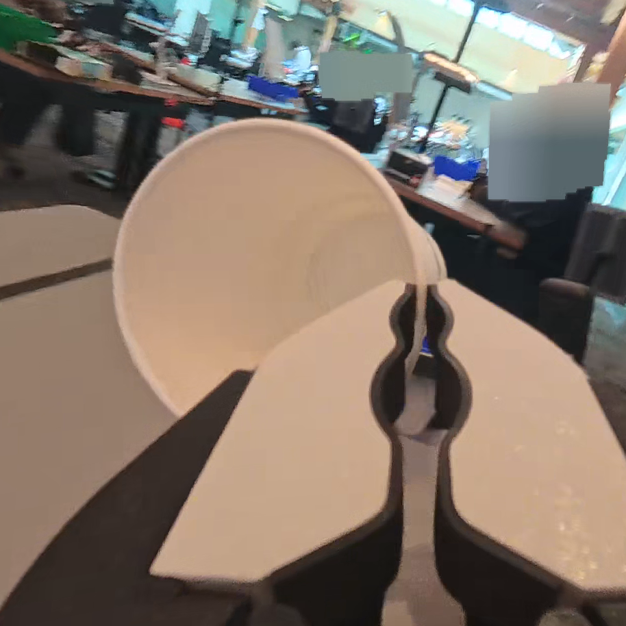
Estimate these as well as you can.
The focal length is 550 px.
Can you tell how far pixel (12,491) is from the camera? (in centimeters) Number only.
41.7
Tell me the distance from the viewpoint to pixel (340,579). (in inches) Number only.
2.7
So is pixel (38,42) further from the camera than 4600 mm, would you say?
no
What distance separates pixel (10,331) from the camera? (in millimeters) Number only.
593
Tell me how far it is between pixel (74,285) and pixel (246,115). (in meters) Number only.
3.313
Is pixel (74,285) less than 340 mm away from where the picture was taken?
no
